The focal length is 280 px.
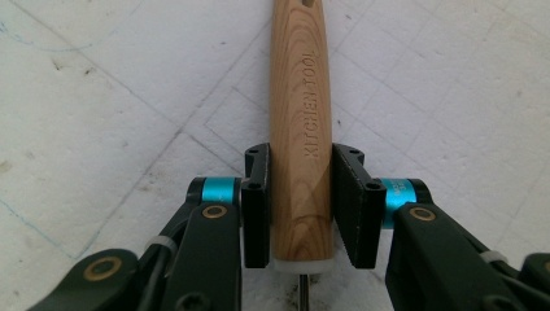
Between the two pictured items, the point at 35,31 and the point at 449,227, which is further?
the point at 35,31

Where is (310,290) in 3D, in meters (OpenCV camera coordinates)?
(0.013, 0.050, 0.104)

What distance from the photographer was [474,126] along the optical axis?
114mm

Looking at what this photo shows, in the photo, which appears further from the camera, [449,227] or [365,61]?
[365,61]

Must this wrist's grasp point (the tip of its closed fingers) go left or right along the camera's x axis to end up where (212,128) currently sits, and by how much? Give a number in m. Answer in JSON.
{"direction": "left", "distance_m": 0.035}

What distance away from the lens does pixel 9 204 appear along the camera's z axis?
0.109 metres

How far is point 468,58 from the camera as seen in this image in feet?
0.387

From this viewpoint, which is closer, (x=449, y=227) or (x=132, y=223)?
(x=449, y=227)

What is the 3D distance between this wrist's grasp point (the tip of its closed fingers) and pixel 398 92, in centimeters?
5.3

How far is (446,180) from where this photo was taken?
0.362ft

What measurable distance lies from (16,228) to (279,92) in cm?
11.3

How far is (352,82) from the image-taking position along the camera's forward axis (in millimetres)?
116

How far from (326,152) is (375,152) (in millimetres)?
38

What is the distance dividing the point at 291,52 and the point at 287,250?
2.29 inches

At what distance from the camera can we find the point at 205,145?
112 mm

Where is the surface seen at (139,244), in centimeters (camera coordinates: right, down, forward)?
(-5.2, 3.4, 10.6)

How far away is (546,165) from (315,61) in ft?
0.343

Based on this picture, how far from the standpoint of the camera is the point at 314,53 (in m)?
0.086

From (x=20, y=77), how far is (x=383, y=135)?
15.2 cm

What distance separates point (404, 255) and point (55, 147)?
0.426 feet

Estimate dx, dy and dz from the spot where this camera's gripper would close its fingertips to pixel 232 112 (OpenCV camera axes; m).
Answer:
(-0.027, -0.025, 0.001)

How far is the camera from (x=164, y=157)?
0.366 ft

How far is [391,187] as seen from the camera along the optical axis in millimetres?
75

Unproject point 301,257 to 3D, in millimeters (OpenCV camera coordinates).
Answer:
(7, 28, 77)

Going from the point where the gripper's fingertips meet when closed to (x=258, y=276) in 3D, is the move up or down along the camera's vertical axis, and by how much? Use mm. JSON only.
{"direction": "down", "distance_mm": 38}
